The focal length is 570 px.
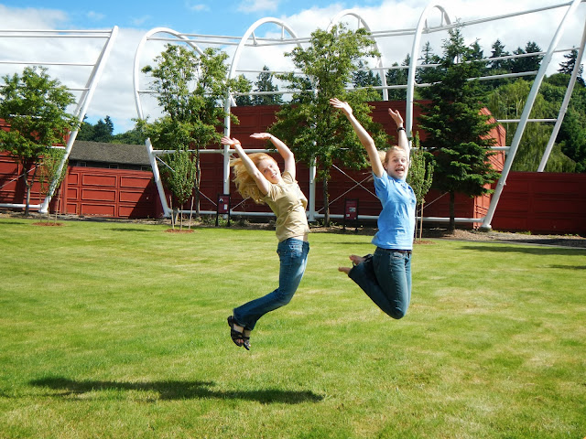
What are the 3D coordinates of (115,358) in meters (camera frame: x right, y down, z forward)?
(-1.87, 1.46, 5.96)

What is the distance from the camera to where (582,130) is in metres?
50.6

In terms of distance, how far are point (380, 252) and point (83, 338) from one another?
13.7 feet

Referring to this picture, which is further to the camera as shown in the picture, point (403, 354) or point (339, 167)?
point (339, 167)

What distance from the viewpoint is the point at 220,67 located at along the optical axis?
28438 mm

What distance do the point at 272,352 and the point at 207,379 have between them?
1.04 m

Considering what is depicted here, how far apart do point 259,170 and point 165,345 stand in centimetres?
249

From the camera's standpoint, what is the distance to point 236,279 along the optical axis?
38.8ft

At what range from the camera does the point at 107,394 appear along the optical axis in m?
4.77

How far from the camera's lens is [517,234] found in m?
28.1

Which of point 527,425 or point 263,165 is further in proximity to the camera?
point 263,165

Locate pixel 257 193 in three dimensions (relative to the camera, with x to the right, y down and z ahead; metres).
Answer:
(-0.33, -0.24, 5.25)

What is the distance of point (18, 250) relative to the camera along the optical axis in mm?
16656

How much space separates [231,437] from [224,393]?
89cm

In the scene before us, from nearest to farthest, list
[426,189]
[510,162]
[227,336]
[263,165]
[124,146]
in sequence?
1. [263,165]
2. [227,336]
3. [426,189]
4. [510,162]
5. [124,146]

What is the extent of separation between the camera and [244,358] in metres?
5.83

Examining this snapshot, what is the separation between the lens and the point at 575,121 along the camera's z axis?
5134 cm

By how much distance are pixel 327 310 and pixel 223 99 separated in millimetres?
21909

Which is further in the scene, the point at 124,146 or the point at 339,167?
the point at 124,146

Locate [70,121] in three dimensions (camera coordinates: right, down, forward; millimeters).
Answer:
(-12282, -5445, 31281)

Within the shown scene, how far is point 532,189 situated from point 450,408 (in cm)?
2821

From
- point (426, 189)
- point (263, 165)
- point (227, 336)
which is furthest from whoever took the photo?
point (426, 189)

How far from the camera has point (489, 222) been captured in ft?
92.3
